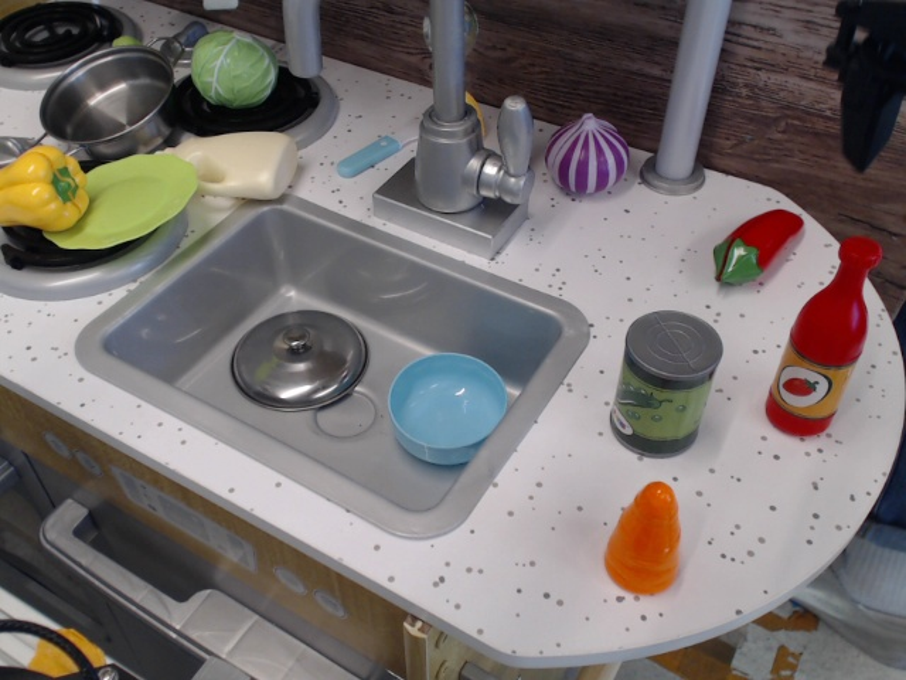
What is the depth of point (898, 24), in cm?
33.0
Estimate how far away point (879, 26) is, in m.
0.33
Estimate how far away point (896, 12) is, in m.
0.33
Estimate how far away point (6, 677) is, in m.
0.26
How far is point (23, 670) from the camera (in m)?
0.26
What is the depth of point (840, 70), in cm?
35.8
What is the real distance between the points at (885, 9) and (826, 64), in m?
0.03
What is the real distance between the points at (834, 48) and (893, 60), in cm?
2.3
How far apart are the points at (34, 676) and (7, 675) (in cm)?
0.8
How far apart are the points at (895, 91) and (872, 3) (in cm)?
3.6
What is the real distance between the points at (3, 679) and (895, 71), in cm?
38.2
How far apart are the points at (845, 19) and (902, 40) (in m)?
0.02
